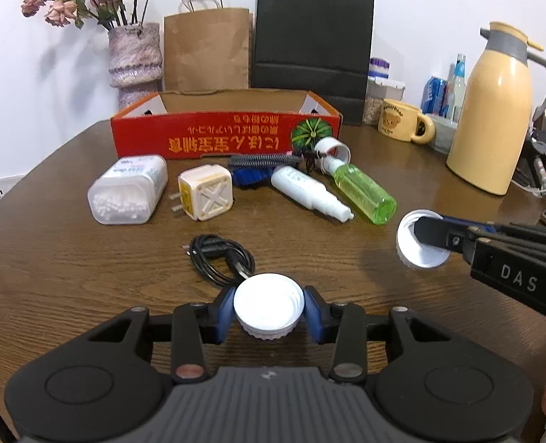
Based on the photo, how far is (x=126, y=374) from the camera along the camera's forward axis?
0.167ft

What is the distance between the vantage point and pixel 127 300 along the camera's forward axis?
168 mm

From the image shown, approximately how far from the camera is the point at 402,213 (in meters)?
0.285

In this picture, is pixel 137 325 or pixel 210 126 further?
pixel 210 126

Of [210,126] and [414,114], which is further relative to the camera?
[414,114]

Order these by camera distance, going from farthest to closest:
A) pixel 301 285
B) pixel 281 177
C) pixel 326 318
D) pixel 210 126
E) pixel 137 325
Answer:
pixel 210 126
pixel 281 177
pixel 301 285
pixel 326 318
pixel 137 325

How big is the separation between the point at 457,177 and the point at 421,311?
349 mm

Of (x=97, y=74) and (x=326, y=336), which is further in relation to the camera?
(x=97, y=74)

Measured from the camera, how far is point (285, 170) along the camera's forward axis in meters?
0.286

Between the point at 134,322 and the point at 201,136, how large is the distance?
0.308 meters

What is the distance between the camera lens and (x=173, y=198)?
27.9cm

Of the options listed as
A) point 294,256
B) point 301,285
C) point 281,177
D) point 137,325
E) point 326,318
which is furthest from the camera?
point 281,177

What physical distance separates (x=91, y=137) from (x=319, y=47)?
527 mm

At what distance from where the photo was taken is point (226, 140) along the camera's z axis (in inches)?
13.90

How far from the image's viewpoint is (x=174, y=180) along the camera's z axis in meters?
0.314

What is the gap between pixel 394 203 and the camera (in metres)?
0.253

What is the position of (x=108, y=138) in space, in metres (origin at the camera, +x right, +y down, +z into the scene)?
(-0.332, -0.170, 0.458)

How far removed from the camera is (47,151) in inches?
25.48

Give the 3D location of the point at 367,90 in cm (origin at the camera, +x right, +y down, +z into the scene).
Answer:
(22.2, -30.9, 55.5)

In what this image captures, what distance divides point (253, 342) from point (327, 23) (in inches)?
23.34

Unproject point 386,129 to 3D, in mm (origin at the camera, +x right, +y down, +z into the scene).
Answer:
(252, -204, 540)

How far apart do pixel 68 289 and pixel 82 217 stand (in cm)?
10.6

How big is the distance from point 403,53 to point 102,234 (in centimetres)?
80.0
